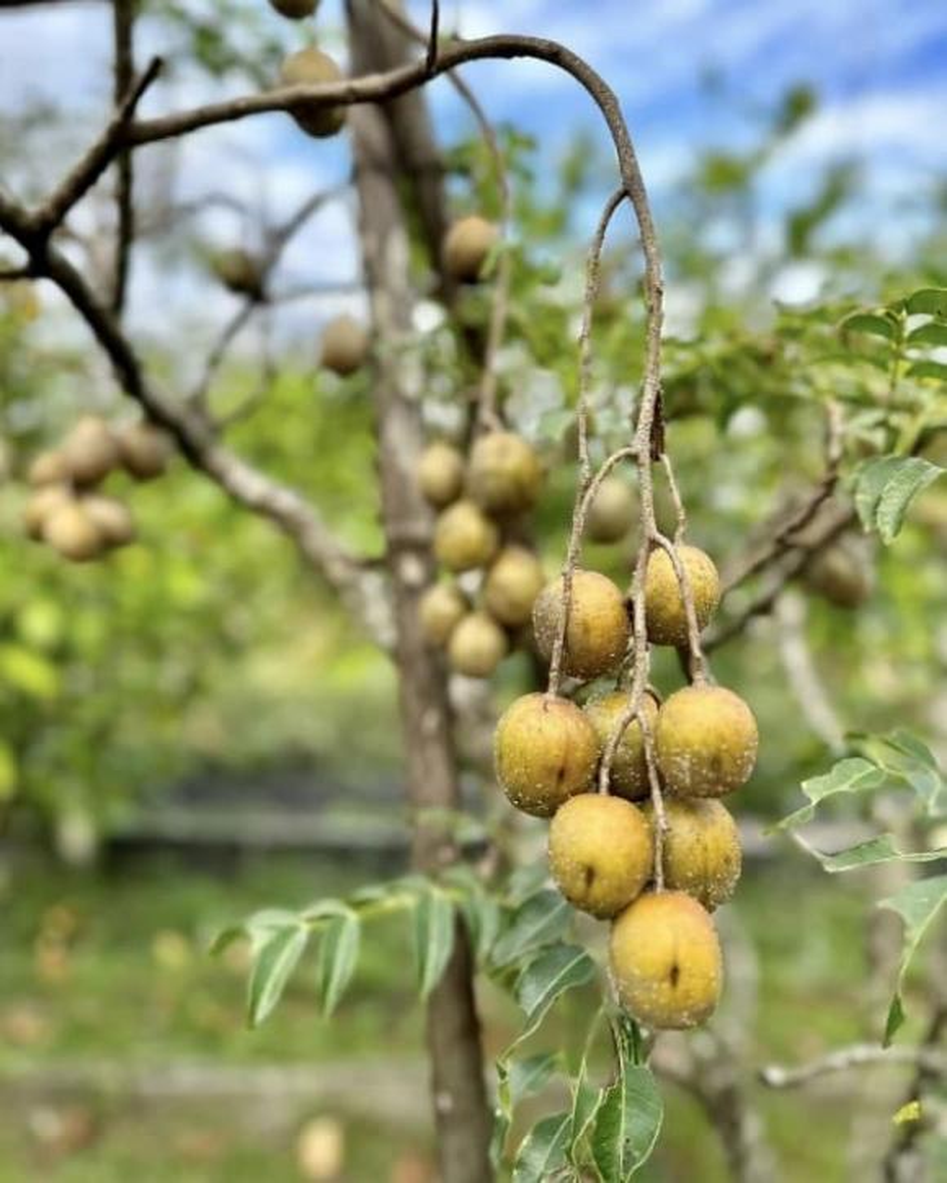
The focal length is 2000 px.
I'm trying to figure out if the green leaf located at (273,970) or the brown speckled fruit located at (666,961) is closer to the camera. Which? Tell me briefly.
The brown speckled fruit, I think.
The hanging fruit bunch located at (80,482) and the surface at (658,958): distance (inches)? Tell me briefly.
Close to 36.6 inches.
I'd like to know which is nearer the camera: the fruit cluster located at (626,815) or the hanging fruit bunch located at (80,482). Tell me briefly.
Should be the fruit cluster.
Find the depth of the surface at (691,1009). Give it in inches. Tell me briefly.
Roughly 33.5 inches from the viewpoint.
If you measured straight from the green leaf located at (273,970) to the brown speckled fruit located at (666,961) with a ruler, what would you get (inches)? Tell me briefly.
I'd say 13.9 inches.
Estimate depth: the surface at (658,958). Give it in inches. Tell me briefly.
Roughly 33.0 inches from the viewpoint.
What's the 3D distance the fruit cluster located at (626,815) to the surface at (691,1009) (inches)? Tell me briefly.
That's roughly 3.4 inches.
